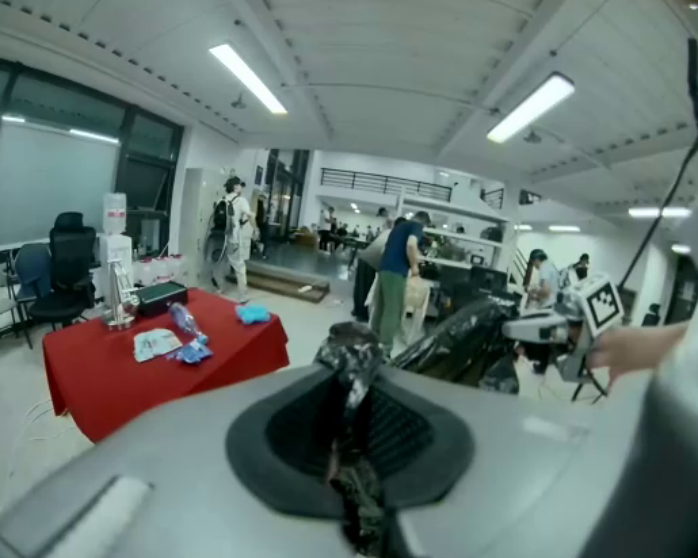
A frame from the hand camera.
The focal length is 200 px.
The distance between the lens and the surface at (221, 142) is two hundred ninety-one centimetres.
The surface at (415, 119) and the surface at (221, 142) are three hundred thirty-eight centimetres apart.
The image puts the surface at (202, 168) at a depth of two hundred thirty-one centimetres.
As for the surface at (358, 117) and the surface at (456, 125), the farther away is the surface at (358, 117).
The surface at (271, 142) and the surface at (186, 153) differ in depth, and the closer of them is the surface at (186, 153).
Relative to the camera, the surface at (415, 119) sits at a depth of two hundred thirty-nine centimetres.
